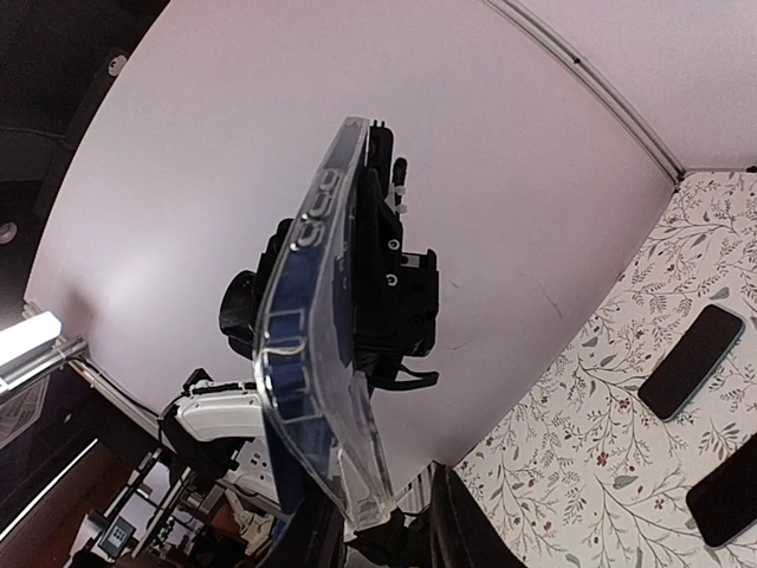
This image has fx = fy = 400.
1. Quick one: fingertip distance to the phone at pixel [698, 354]? No need to be exact.
441 millimeters
